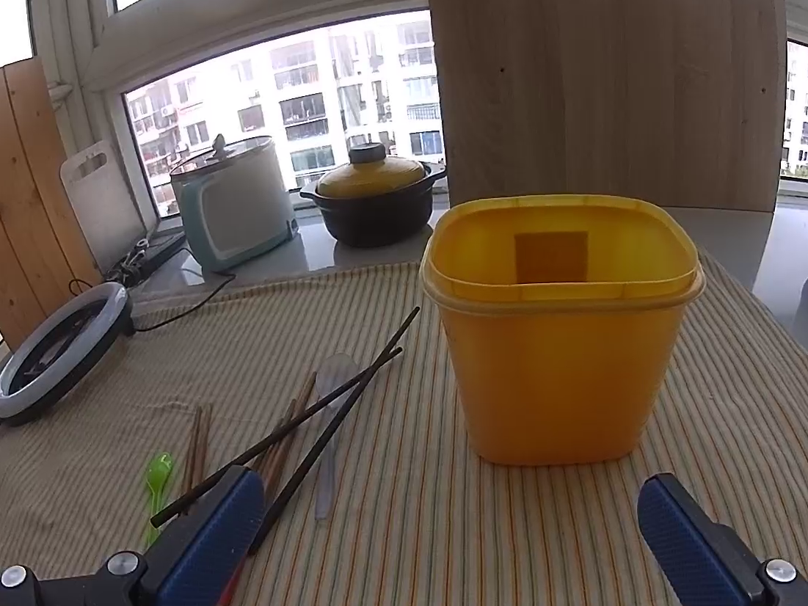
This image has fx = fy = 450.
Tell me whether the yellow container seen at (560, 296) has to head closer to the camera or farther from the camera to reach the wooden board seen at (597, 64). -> farther
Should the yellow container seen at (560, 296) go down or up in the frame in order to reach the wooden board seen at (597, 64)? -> up
